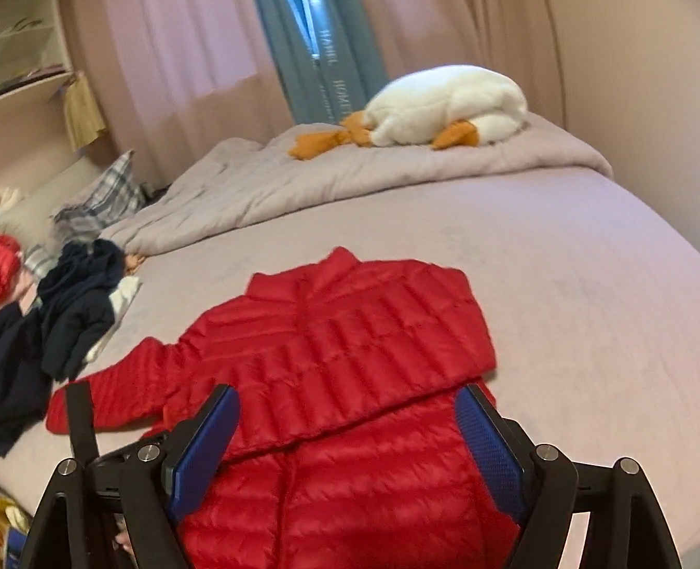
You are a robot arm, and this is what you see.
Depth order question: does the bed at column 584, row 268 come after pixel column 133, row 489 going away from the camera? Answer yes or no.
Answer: yes
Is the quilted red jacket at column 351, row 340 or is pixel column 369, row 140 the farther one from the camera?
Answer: pixel column 369, row 140
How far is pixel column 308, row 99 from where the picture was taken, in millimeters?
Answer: roughly 1274 mm
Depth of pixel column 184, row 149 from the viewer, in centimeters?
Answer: roughly 140.2 cm
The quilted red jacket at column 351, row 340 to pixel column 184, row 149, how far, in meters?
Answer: roughly 1.565 m
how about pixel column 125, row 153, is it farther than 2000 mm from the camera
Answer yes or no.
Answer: no
